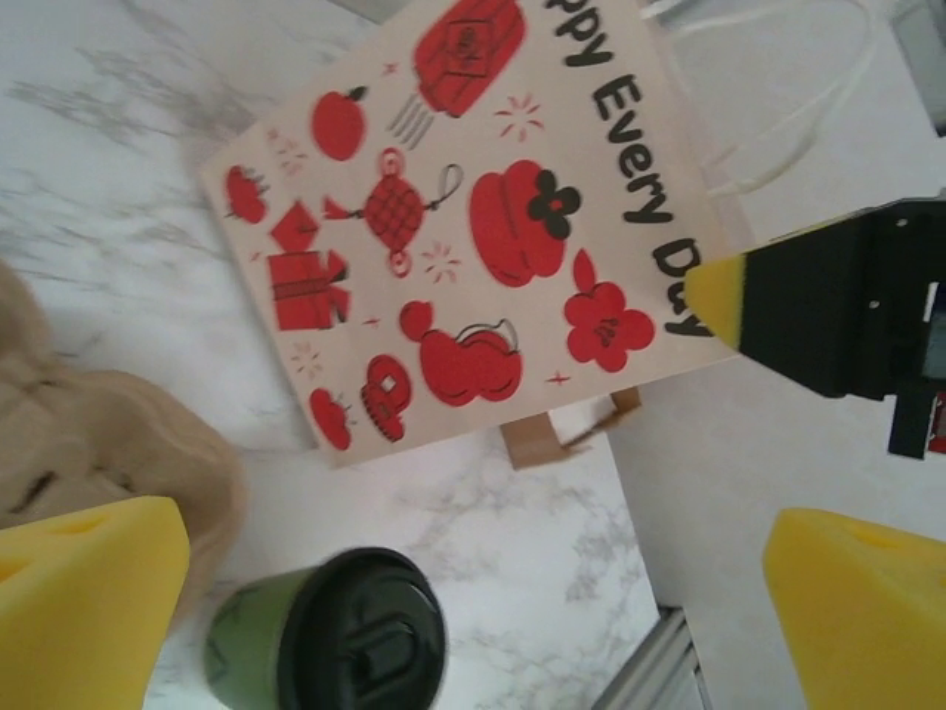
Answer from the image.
What is the 3D position of the cup relative to the camera, given as x, y, z in centimetres with axes x right, y down, z forward?
=> (-5.3, 11.4, 23.3)
